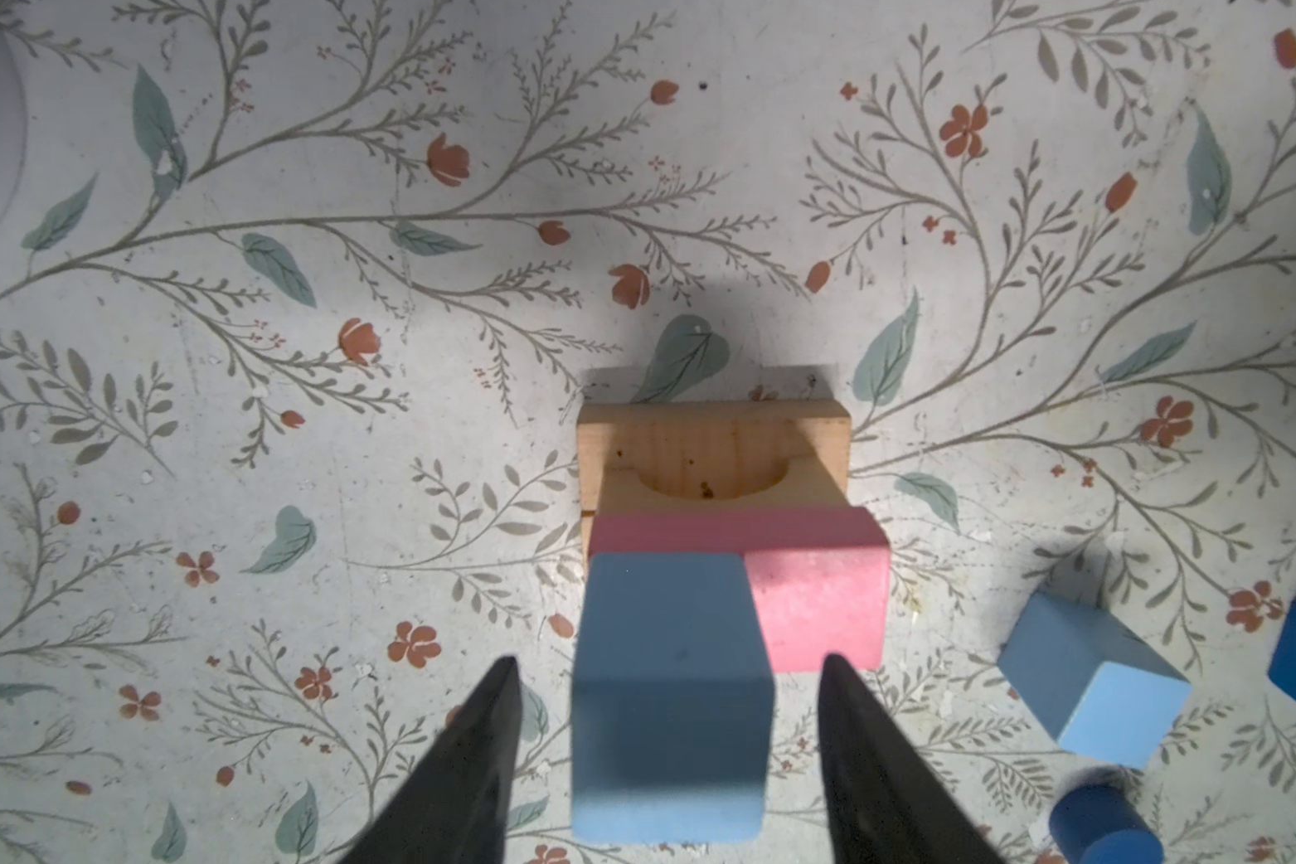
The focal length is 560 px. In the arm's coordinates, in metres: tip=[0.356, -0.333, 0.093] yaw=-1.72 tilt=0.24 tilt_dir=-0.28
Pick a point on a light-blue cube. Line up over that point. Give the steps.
Light-blue cube: pixel (672, 691)
Where the gripper would land: (663, 693)
Offset right in the image ≈ 0.000 m
Offset up in the image ≈ 0.010 m
Image right, in the arm's axes = (cos(yaw), sin(yaw)) = (cos(-1.72), sin(-1.72)) = (-0.149, -0.989)
Image up, in the arm's axes = (-sin(yaw), cos(yaw)) = (0.989, -0.149)
Move = offset right × image right + offset up × image up = 0.000 × (-0.149, -0.989) + 0.010 × (0.989, -0.149) = (0.010, -0.001) m
New position = tip + move = (0.356, -0.333) + (0.010, -0.001) = (0.366, -0.334) m
Distance to move = √(0.010² + (-0.001)²) = 0.010 m
Lined up already (within 0.02 m)? 0.010 < 0.02, so yes
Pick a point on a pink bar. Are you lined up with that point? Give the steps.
Pink bar: pixel (814, 604)
Where the gripper would land: (663, 693)
Offset right in the image ≈ 0.031 m
Offset up in the image ≈ 0.003 m
Image right, in the arm's axes = (cos(yaw), sin(yaw)) = (cos(-1.72), sin(-1.72)) = (-0.149, -0.989)
Image up, in the arm's axes = (-sin(yaw), cos(yaw)) = (0.989, -0.149)
Move = offset right × image right + offset up × image up = 0.031 × (-0.149, -0.989) + 0.003 × (0.989, -0.149) = (-0.002, -0.031) m
New position = tip + move = (0.356, -0.333) + (-0.002, -0.031) = (0.354, -0.364) m
Distance to move = √((-0.002)² + (-0.031)²) = 0.031 m
Lined up (within 0.02 m)? 0.031 ≥ 0.02, so no
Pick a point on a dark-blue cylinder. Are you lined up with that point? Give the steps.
Dark-blue cylinder: pixel (1107, 824)
Where the gripper would land: (663, 693)
Offset right in the image ≈ 0.156 m
Offset up in the image ≈ -0.114 m
Image right, in the arm's axes = (cos(yaw), sin(yaw)) = (cos(-1.72), sin(-1.72)) = (-0.149, -0.989)
Image up, in the arm's axes = (-sin(yaw), cos(yaw)) = (0.989, -0.149)
Move = offset right × image right + offset up × image up = 0.156 × (-0.149, -0.989) + (-0.114) × (0.989, -0.149) = (-0.136, -0.137) m
New position = tip + move = (0.356, -0.333) + (-0.136, -0.137) = (0.220, -0.470) m
Distance to move = √((-0.136)² + (-0.137)²) = 0.193 m
Lined up (within 0.02 m)? 0.193 ≥ 0.02, so no
